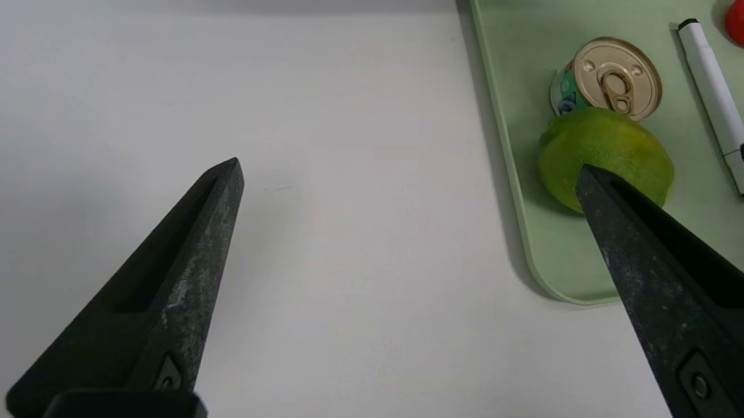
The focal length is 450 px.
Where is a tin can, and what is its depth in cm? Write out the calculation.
Pixel: (607, 79)
Opposite edges: (556, 74), (660, 81)
Apparent size = √((660 − 556)² + (81 − 74)²) = 104 px
Actual size ≈ 7.2 cm
Distance = focal length × actual size / apparent size = 450 × 7.2 / 104 = 31.2 cm
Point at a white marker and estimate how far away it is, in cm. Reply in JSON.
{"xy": [731, 135], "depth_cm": 33.3}
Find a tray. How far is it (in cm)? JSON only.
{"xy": [551, 3], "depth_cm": 36.0}
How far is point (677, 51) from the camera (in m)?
0.368
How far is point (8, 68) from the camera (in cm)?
27.0
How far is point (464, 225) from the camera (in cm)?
28.9
